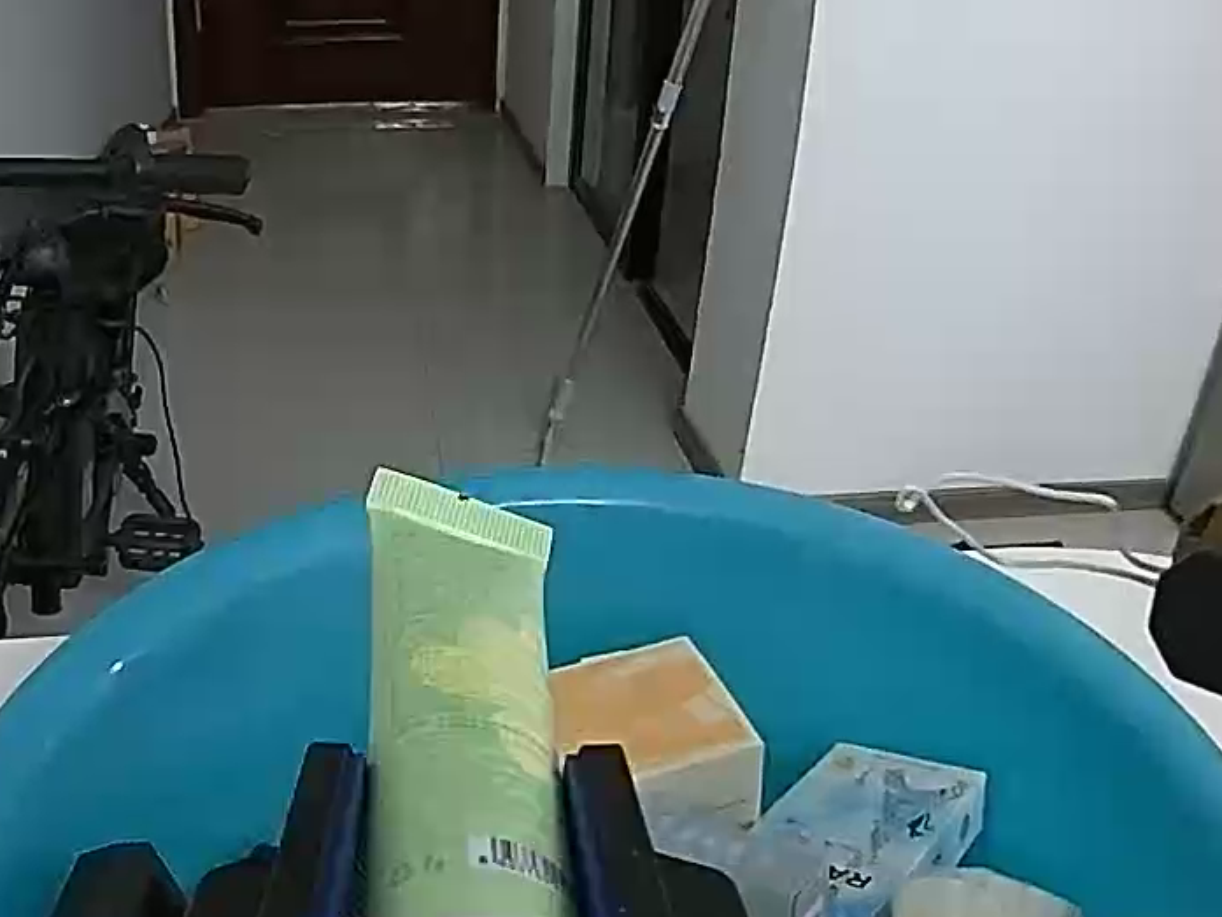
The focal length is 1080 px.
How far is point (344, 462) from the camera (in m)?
1.93
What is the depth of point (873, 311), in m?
1.55
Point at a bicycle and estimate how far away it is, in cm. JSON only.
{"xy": [46, 367], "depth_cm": 121.6}
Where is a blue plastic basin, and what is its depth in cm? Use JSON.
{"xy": [116, 770], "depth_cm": 27.1}
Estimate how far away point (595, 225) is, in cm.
294.6
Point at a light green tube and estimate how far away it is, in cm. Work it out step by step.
Pixel: (467, 717)
Endpoints: (370, 795), (558, 795)
Apparent span = 558 − 370 = 188 px
Physical span ≈ 2.0 cm
Distance = focal length × physical span ÷ apparent span = 1080 × 2.0 ÷ 188 = 11.5 cm
